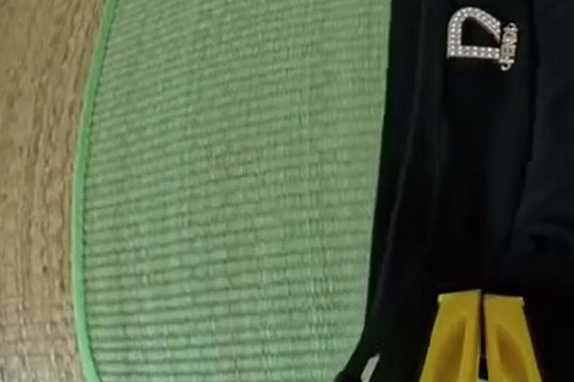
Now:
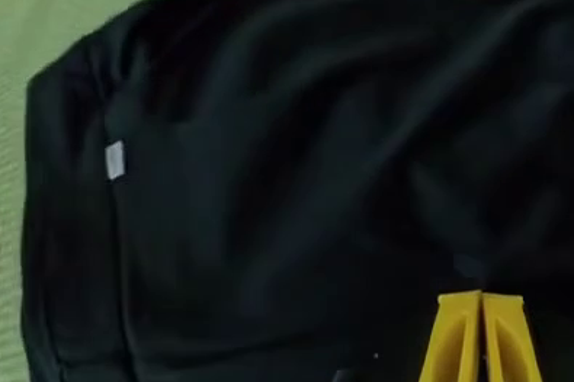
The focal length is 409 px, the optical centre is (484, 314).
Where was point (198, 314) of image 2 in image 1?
out of view
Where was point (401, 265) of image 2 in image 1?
out of view
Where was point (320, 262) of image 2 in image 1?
out of view
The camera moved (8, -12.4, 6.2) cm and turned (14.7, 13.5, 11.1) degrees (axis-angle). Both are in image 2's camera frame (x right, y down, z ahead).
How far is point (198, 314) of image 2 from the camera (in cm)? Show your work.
In image 1: out of view, so can't triangulate
Estimated depth ≈ 15.6 cm
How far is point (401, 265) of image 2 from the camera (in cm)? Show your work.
In image 1: out of view, so can't triangulate
Estimated depth ≈ 18.6 cm
